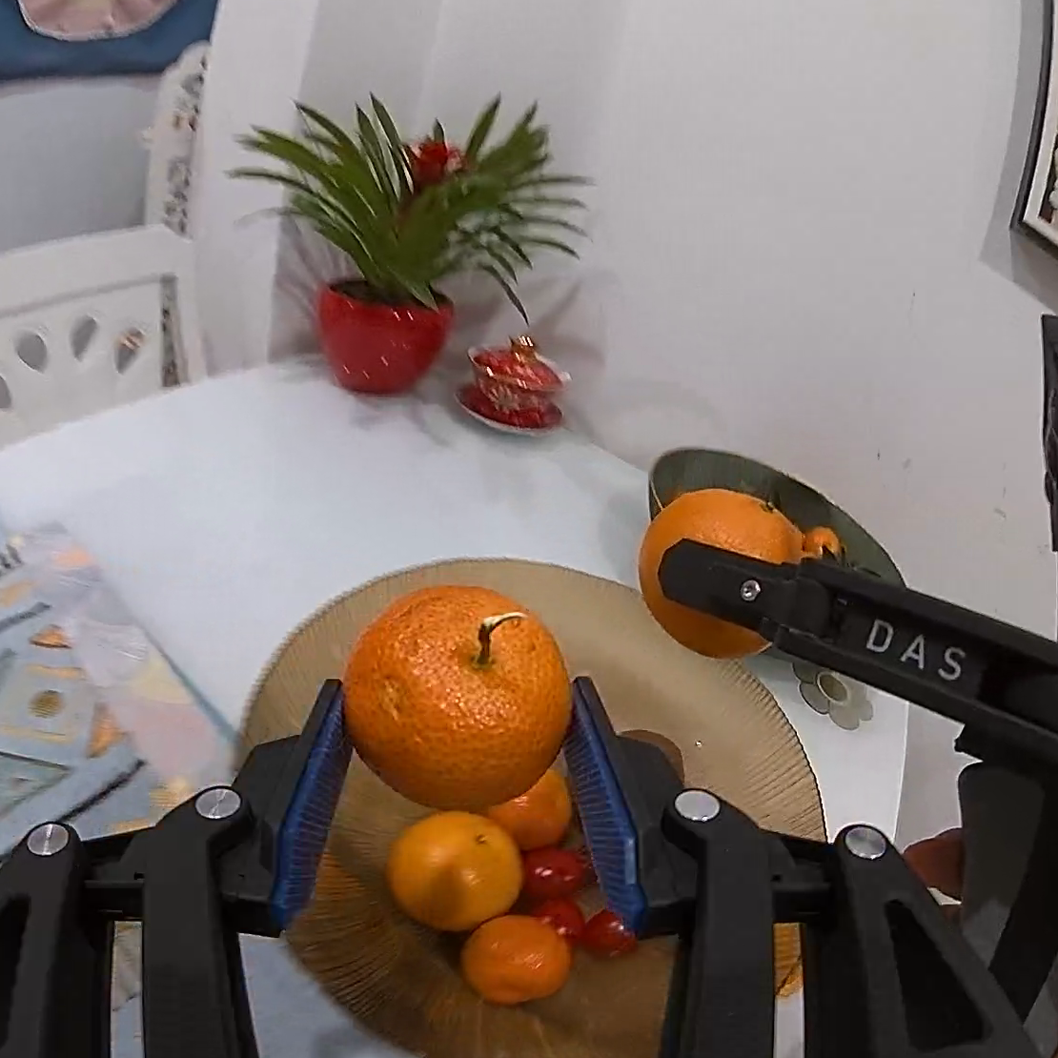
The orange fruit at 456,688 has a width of 4.3 centimetres.
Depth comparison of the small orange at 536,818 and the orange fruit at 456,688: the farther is the small orange.
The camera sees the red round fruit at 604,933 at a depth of 21.1 centimetres.
